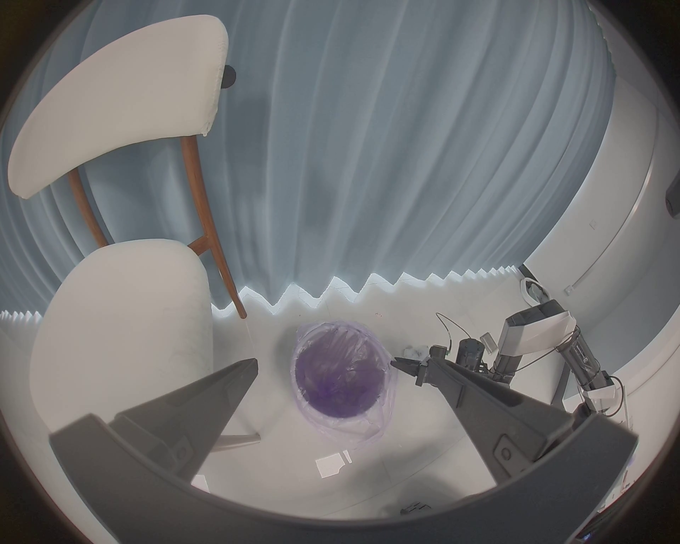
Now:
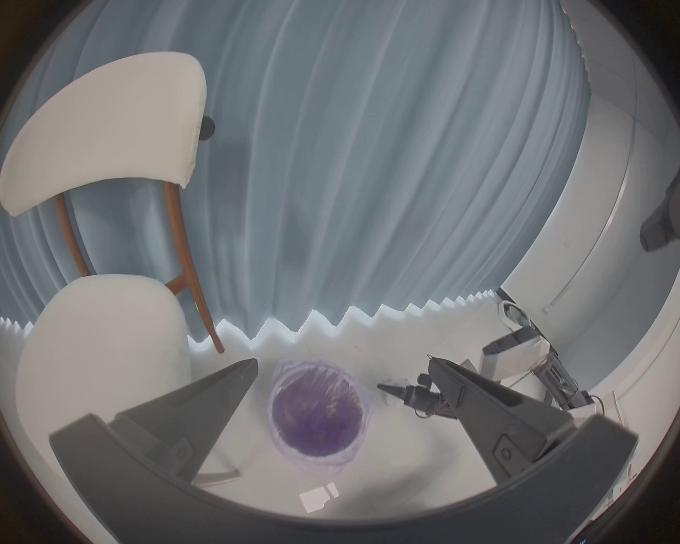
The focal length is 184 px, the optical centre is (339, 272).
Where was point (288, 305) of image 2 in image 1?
[310, 270]
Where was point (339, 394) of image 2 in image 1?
[360, 356]
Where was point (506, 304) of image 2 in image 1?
[528, 281]
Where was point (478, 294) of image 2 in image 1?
[501, 269]
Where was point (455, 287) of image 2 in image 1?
[478, 259]
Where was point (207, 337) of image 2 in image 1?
[230, 303]
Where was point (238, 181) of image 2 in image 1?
[258, 138]
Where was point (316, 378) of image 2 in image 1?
[336, 339]
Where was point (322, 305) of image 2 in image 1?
[344, 271]
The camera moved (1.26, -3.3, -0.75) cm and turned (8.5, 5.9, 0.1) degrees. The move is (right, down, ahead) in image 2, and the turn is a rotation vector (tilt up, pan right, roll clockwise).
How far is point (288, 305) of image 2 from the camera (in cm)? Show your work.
Match in image 1: (310, 270)
Lens distortion: small
With the camera's turn undone = (310, 270) rotated by (-8.5, -5.9, -0.1) degrees = (290, 298)
Shift in y = 298 - 305 = -7 px, too small to triangulate
Depth: about 64.8 cm
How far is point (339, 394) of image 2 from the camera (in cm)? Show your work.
Match in image 1: (360, 356)
Lens distortion: too large to triangulate
Depth: about 41.9 cm
